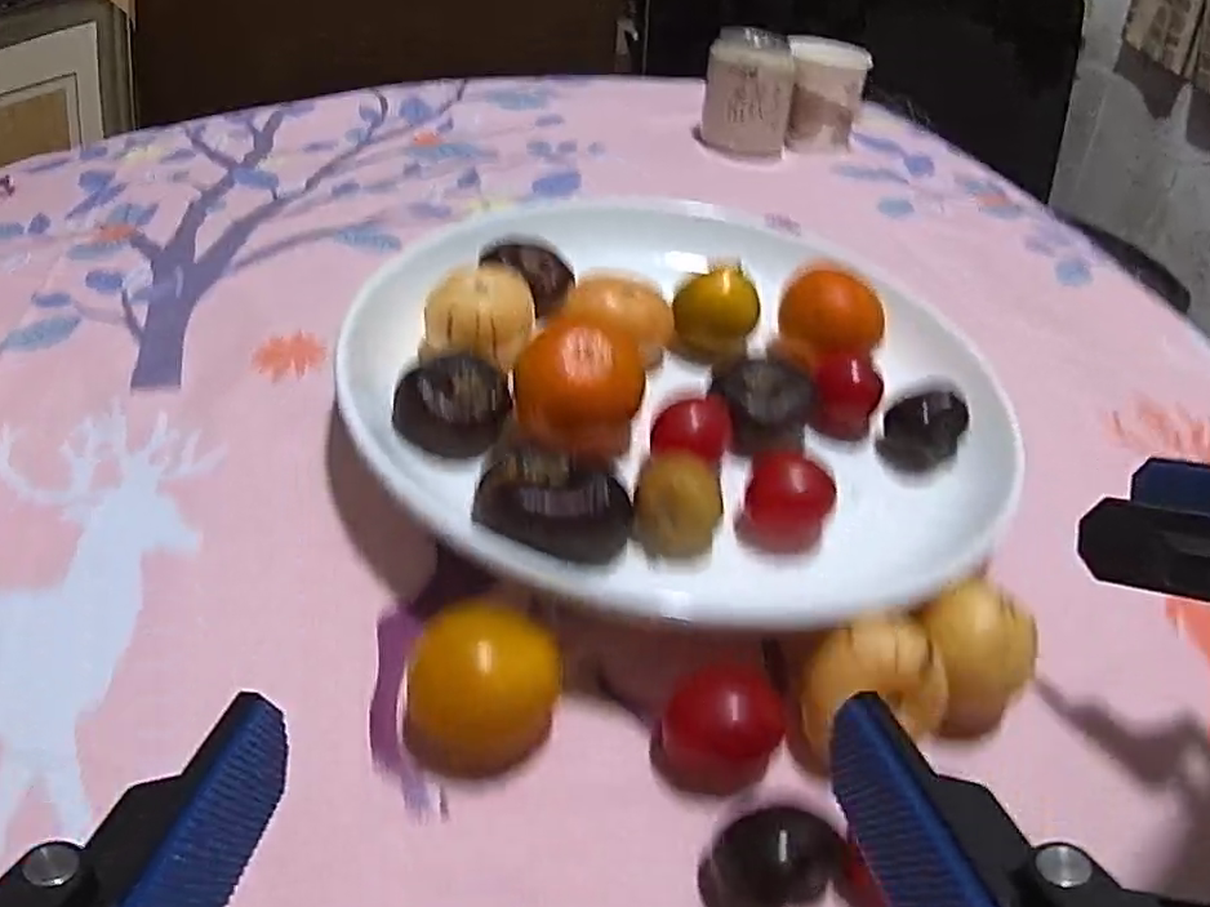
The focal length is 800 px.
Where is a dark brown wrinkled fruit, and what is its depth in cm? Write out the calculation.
Position in the image: (556, 505)
Opposite edges: (481, 479), (631, 529)
Size in pixels = √((631 - 481)² + (529 - 479)²) = 158 px
Physical size ≈ 4.5 cm
Depth = focal length × physical size / size in pixels = 800 × 4.5 / 158 = 22.8 cm
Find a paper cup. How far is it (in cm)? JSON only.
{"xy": [828, 69], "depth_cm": 49.9}
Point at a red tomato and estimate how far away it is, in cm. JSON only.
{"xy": [721, 720], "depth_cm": 18.5}
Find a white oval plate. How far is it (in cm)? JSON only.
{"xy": [901, 539], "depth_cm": 25.2}
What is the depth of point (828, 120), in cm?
53.2
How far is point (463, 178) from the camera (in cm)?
47.4
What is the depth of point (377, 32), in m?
1.118
